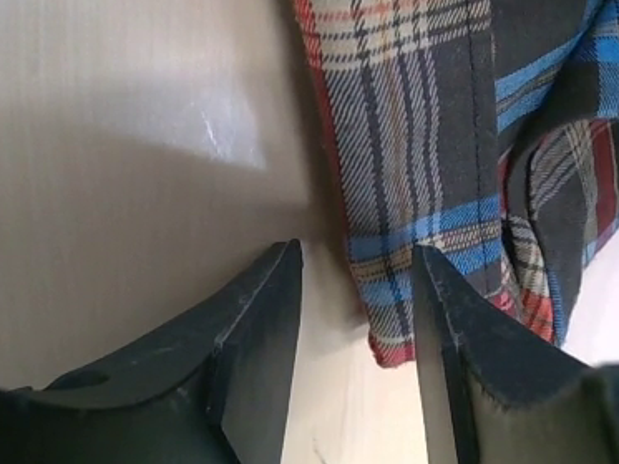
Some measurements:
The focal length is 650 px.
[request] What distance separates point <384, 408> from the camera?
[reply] 19.7 cm
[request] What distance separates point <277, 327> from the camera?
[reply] 12.6 cm
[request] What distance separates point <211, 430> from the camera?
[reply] 8.2 cm
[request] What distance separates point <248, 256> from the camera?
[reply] 13.8 cm
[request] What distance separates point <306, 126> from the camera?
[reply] 13.7 cm
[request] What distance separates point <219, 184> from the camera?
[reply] 12.6 cm
